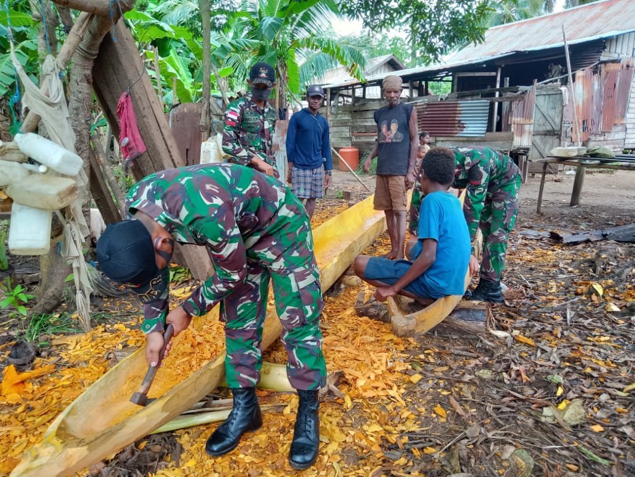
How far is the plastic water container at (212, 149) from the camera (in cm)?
464.8
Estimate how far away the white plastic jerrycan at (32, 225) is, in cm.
243.9
